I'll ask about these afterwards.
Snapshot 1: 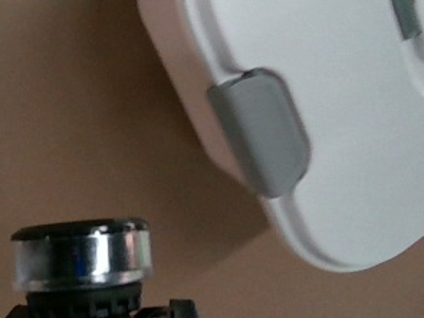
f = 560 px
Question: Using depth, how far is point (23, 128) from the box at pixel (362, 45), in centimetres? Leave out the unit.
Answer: 22.3

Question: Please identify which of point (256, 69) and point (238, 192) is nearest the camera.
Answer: point (256, 69)

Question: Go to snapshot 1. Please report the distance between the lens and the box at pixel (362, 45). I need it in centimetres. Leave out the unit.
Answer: 29.4

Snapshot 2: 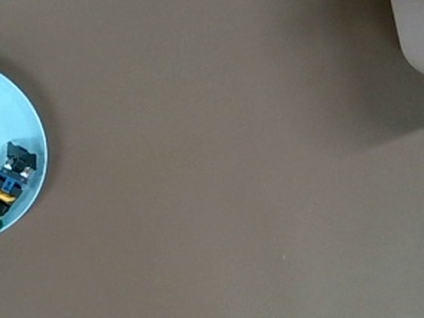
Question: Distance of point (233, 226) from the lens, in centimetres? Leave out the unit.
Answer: 59.3

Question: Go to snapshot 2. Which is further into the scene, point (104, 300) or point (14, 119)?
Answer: point (104, 300)

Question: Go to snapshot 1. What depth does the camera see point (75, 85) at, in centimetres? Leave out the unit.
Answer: 38.0

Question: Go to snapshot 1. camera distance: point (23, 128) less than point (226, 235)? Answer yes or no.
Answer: yes

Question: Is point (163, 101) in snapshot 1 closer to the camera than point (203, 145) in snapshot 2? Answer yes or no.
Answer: yes

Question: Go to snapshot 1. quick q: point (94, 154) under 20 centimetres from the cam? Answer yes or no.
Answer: no

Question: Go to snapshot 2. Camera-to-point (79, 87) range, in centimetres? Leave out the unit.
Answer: 49.5

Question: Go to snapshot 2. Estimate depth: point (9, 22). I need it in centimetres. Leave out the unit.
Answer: 45.7

